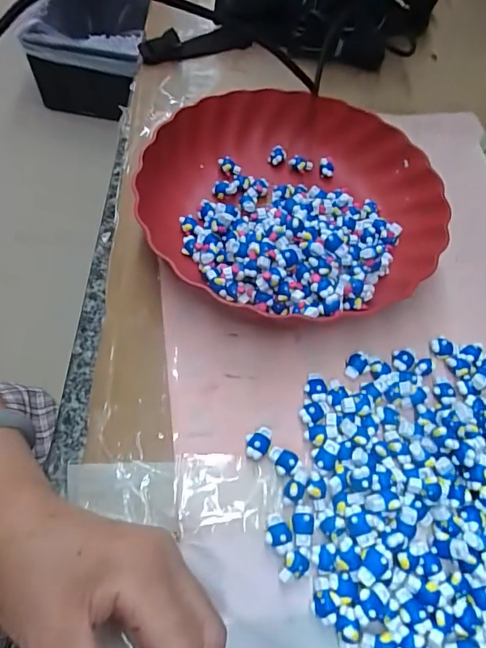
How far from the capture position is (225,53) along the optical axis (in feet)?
1.800

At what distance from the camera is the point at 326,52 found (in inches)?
21.07

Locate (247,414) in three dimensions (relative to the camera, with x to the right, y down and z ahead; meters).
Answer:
(0.003, 0.062, 0.307)

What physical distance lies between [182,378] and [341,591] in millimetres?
162

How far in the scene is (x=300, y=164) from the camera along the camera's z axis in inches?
17.02

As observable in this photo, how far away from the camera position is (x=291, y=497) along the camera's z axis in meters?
0.272

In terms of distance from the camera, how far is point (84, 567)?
0.657 feet

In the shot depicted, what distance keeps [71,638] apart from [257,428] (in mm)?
151

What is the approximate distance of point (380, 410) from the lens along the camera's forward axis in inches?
12.13

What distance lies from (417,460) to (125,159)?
36.4 cm

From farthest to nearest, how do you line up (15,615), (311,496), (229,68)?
(229,68)
(311,496)
(15,615)

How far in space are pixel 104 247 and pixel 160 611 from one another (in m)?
0.279

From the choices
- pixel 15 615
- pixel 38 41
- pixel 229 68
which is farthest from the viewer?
pixel 38 41

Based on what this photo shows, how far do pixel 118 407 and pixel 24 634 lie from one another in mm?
135

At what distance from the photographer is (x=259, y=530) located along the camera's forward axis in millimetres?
270

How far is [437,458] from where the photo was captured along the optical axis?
287 millimetres

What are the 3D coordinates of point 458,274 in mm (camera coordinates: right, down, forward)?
(277, -64, 582)

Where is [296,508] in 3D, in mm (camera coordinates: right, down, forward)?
(32, 112, 273)

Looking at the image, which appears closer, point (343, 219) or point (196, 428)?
point (196, 428)

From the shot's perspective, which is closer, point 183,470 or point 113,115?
point 183,470

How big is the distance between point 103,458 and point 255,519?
4.04 inches

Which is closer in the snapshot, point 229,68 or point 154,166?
point 154,166

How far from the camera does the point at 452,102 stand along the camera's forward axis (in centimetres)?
56.7
